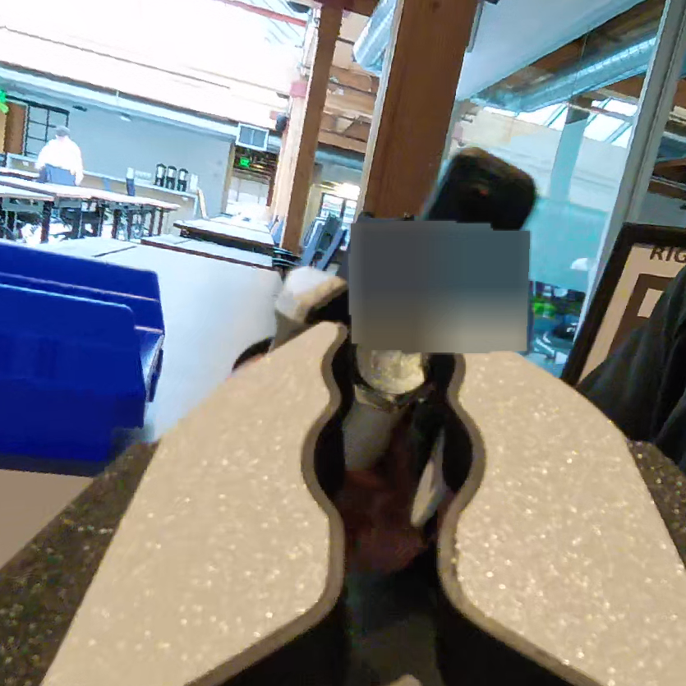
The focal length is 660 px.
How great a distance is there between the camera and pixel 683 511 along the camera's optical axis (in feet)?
0.264

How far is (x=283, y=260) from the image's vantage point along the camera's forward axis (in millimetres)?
4452

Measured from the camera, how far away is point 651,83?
317.6 centimetres

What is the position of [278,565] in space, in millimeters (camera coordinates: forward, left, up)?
(76, 7, -26)

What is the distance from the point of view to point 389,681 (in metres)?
0.257

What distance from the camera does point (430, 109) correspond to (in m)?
1.792

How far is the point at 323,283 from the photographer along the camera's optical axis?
0.594 ft

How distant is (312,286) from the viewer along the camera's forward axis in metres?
0.181

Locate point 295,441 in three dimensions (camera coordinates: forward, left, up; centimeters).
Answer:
(9.6, 0.6, -1.5)

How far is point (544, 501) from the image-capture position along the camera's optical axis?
0.272ft

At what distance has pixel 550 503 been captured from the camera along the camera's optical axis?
0.272 ft
